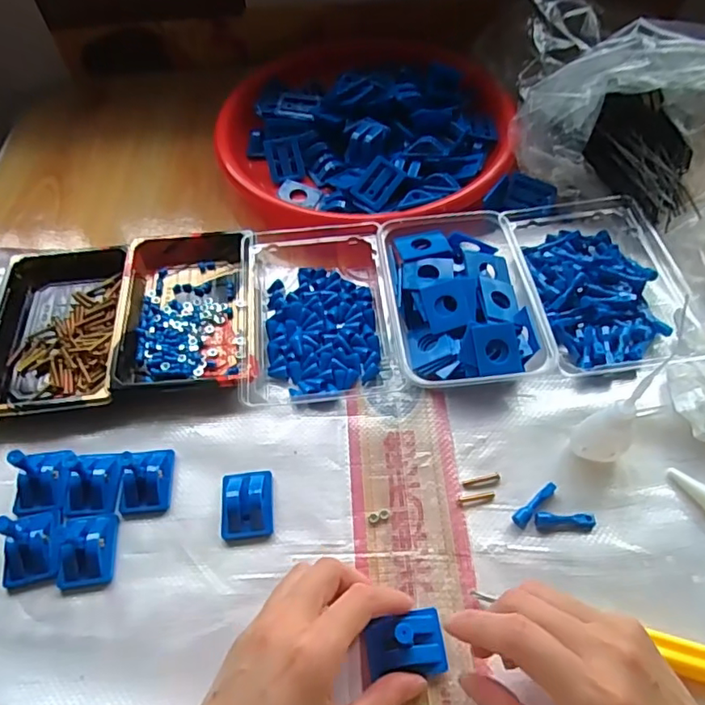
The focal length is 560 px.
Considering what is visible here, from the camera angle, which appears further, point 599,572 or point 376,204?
point 376,204

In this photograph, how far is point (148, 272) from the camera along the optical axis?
19.98 inches

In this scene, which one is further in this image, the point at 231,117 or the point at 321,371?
the point at 231,117

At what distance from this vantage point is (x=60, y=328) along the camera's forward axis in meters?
0.473

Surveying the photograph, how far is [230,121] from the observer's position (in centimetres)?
58.3

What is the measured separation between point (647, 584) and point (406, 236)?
0.308 m

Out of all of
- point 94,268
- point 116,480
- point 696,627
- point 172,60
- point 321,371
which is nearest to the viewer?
point 696,627

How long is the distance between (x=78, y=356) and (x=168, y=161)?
26.6cm

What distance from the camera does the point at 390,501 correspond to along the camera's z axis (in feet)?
1.247

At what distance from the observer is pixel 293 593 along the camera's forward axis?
1.003 feet

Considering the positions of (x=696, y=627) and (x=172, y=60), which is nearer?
(x=696, y=627)

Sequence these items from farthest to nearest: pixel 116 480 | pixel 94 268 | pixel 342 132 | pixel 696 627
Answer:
pixel 342 132
pixel 94 268
pixel 116 480
pixel 696 627

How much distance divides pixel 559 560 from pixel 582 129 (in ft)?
1.222

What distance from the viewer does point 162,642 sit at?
0.336 meters

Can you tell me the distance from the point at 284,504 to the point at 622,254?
0.353 meters

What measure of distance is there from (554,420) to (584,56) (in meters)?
0.343

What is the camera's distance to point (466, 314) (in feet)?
1.403

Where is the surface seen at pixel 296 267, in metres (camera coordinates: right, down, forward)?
(-0.051, -0.077, 0.510)

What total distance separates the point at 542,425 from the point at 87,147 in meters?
0.567

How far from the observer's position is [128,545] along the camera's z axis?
37.3cm

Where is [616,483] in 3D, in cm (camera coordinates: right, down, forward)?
(18.0, 8.9, 38.3)

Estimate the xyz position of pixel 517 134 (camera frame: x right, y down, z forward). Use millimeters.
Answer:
(160, -211, 544)

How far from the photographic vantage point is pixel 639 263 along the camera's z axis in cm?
48.8
